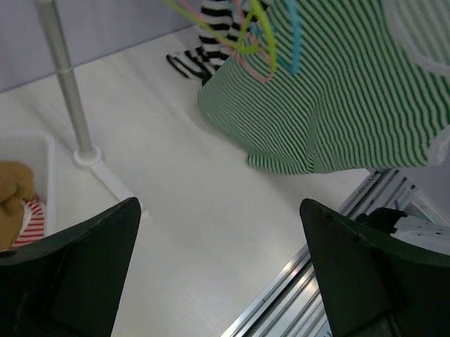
Q1. With the wrist camera held in place, toward which side should the striped cloth @ (360,107) be moved to centre it horizontally in the image?
A1. left

Q2. Is the red-and-white striped garment @ (33,233) to the right of the gripper? Write 1 for yes and 0 for no.
A2. 0

Q3. Vertical direction only, in the image: which way is the striped cloth @ (360,107) from the red-and-white striped garment @ (33,233), up or down?
A3. up

